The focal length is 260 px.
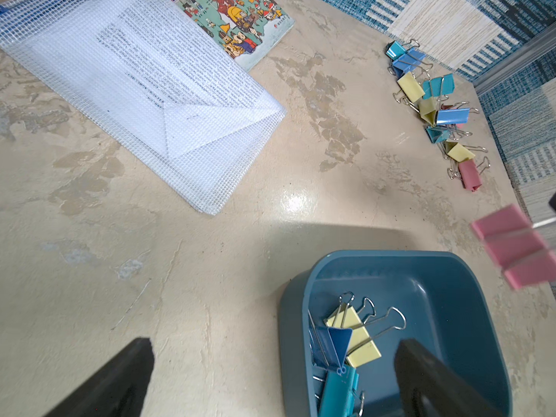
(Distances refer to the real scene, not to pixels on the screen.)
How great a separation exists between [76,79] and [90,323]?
19.2 cm

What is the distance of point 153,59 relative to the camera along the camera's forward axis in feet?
0.843

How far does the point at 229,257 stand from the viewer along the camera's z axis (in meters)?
0.239

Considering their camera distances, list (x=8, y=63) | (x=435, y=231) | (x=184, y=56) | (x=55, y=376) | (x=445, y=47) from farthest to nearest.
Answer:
(x=445, y=47) → (x=435, y=231) → (x=184, y=56) → (x=8, y=63) → (x=55, y=376)

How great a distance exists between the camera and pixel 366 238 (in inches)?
12.86

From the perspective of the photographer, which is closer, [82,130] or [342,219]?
[82,130]

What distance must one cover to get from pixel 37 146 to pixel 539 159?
2.894 feet

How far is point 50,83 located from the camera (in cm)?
21.4

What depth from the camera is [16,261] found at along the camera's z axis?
0.574 ft

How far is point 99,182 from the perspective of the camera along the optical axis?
0.211 metres

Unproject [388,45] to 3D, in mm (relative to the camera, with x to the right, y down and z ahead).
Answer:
(229, -317, 525)

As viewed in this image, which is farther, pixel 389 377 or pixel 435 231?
pixel 435 231

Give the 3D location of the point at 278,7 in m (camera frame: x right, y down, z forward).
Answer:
(0.001, -0.273, 0.367)

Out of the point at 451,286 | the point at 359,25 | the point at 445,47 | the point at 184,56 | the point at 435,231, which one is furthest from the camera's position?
the point at 445,47

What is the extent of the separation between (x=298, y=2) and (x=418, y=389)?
504 mm

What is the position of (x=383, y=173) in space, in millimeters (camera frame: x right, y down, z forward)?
(159, -49, 384)

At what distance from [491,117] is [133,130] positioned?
0.848m

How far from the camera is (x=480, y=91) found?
2.296 ft

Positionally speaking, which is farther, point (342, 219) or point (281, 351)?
point (342, 219)

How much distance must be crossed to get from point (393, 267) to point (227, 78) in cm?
27.6

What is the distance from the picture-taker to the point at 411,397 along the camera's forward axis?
8.8 cm

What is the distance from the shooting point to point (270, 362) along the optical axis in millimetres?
228

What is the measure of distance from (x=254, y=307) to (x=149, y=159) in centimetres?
15.8
